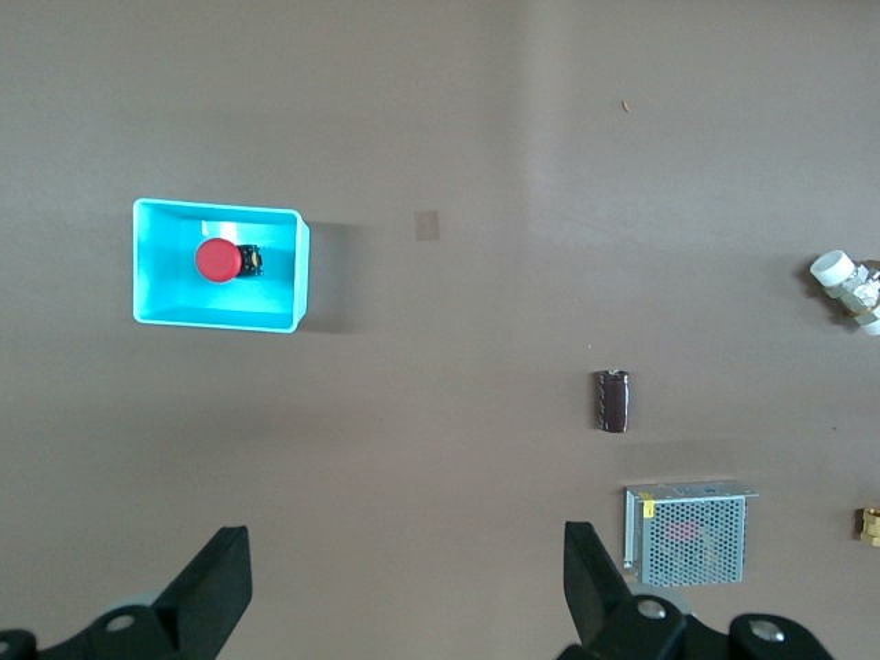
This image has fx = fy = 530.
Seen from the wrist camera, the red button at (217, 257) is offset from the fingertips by 18.3 cm left.
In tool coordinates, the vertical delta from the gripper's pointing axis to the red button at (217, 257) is 10.3 cm up.
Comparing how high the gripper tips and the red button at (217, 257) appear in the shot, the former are lower.
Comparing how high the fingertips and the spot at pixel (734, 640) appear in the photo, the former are higher.
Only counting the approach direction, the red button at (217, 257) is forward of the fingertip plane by 29.8 cm.
